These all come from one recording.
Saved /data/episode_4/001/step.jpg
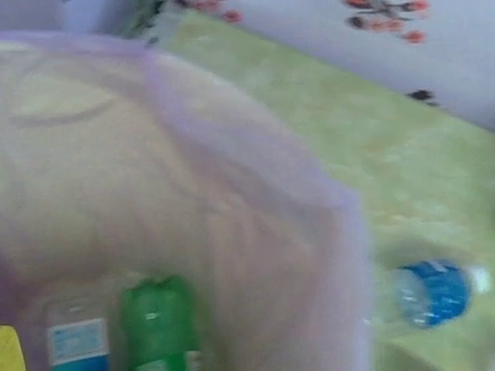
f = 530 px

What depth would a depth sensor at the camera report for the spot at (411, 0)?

603 millimetres

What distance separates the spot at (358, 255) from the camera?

225 millimetres

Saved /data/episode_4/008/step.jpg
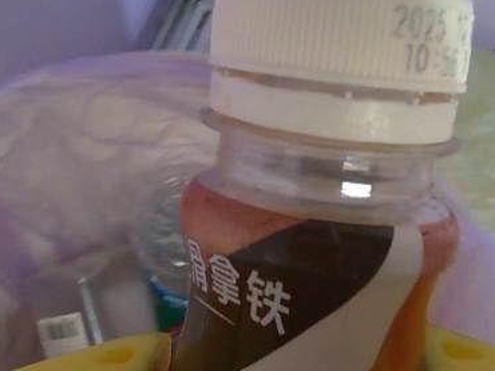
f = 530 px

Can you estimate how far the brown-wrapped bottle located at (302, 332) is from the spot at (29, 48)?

401 millimetres

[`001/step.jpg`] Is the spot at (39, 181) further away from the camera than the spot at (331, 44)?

no

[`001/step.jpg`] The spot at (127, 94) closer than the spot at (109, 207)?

yes

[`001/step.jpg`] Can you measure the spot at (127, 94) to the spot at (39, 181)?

104 millimetres

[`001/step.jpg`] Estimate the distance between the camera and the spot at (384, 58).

683 millimetres

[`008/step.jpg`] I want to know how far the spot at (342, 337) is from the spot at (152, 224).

268 millimetres

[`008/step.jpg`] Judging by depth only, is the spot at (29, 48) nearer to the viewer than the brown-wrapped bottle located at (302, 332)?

no

